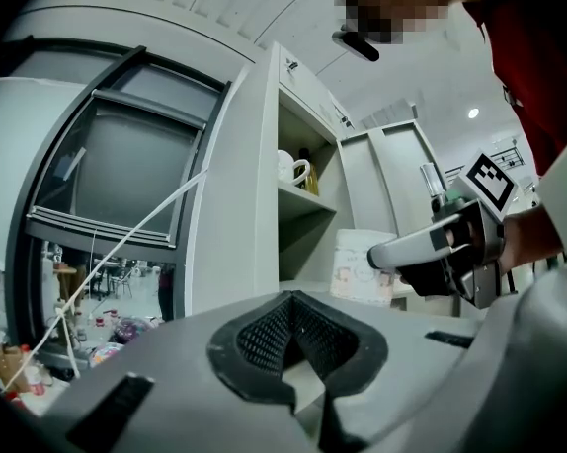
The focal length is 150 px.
If you stretched a string from the surface at (189, 272) straight to the open locker at (258, 195), how long would it be in inches?
24.7 inches.
